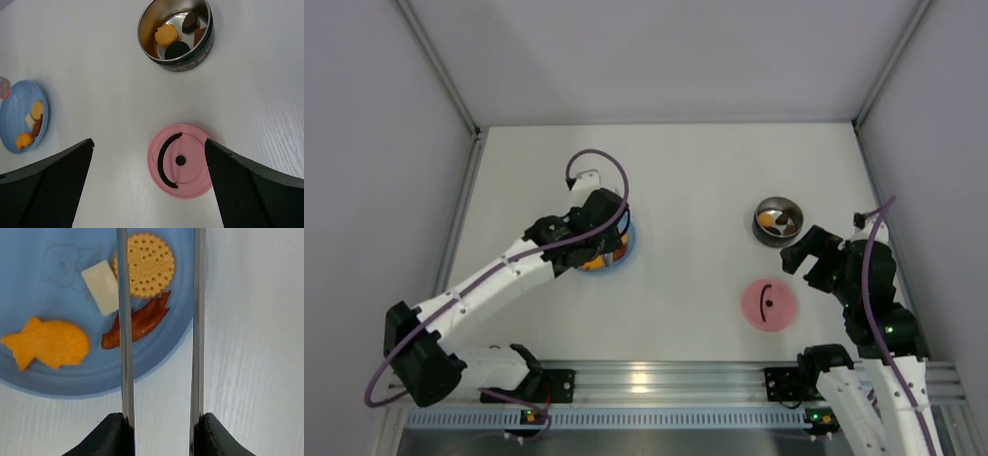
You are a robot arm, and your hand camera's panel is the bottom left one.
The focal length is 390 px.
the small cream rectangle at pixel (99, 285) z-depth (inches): 11.1
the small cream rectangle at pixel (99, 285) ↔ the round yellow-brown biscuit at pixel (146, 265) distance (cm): 3.9
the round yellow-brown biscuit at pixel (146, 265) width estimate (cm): 3.5
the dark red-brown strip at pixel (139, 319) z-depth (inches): 11.6
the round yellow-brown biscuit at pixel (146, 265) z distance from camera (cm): 29.1
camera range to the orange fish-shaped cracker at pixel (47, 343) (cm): 28.0
